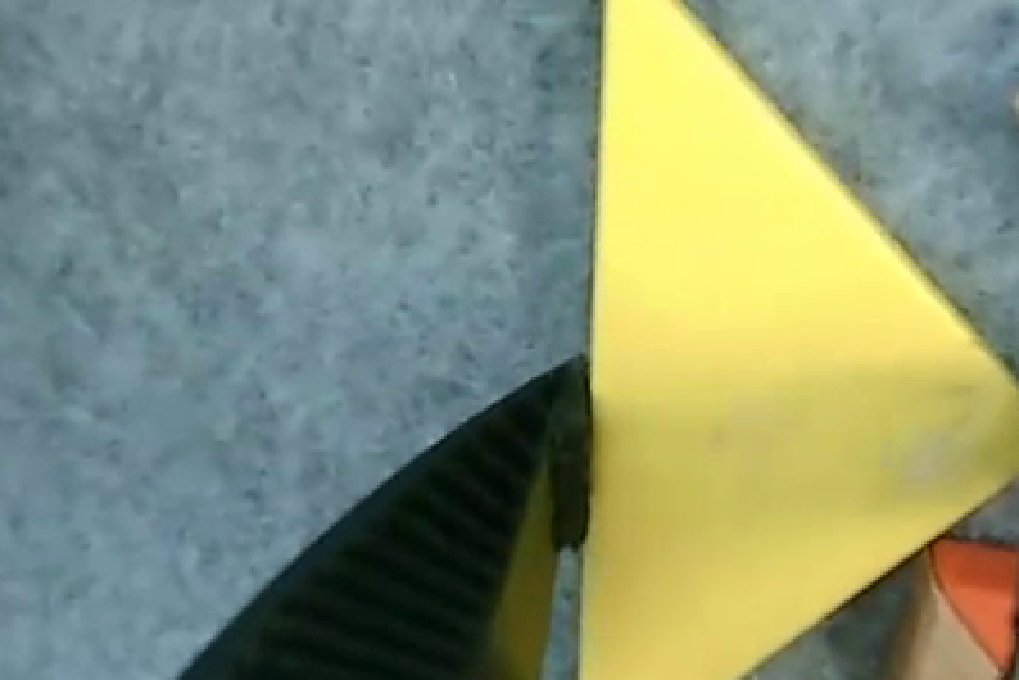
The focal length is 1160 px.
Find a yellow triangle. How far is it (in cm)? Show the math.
Position in the image: (804, 416)
Edges: (591, 360), (1009, 375)
Size in pixels = sqrt((1009 - 591)**2 + (375 - 360)**2) = 418 px
True size ~ 4.1 cm
Distance = focal length * true size / size in pixels = 1160 * 4.1 / 418 = 11.4 cm
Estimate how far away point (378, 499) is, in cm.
10.3
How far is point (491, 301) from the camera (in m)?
0.121
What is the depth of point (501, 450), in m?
0.112
